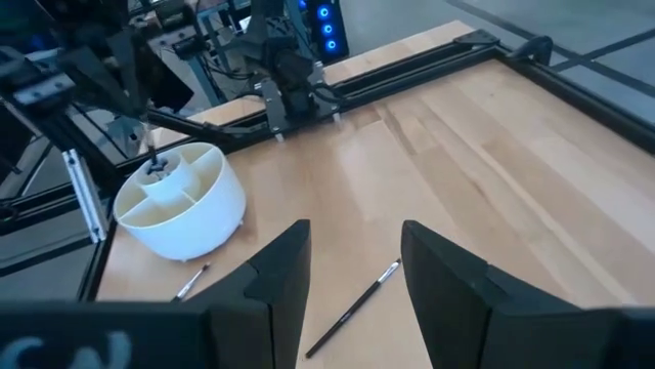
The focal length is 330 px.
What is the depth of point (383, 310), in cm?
33.9
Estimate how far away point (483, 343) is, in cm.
6.3
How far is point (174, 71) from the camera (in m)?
2.181
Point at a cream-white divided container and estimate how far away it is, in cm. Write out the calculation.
Location: (180, 210)
Edge pixels: (132, 235), (234, 172)
Apparent size = √((234 − 132)² + (235 − 172)²) = 120 px
Real size ≈ 13.9 cm
Depth = focal length × real size / apparent size = 330 × 13.9 / 120 = 38.2 cm
